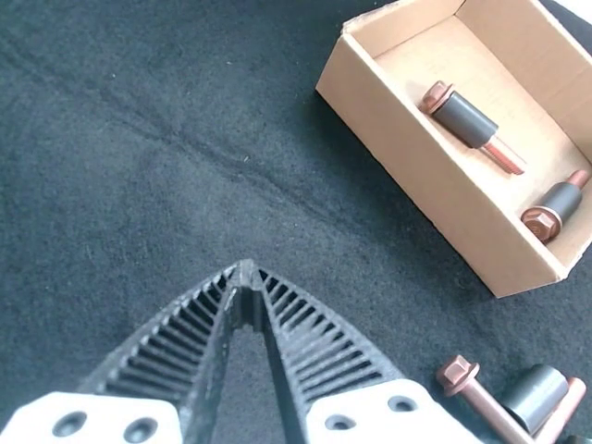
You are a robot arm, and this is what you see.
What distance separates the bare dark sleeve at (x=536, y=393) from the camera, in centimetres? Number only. 18.5
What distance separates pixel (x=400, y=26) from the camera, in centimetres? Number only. 23.2
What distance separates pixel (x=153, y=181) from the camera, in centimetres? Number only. 17.6
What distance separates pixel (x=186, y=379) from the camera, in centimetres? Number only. 8.4
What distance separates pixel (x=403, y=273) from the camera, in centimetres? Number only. 19.8
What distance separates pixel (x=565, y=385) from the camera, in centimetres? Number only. 19.2
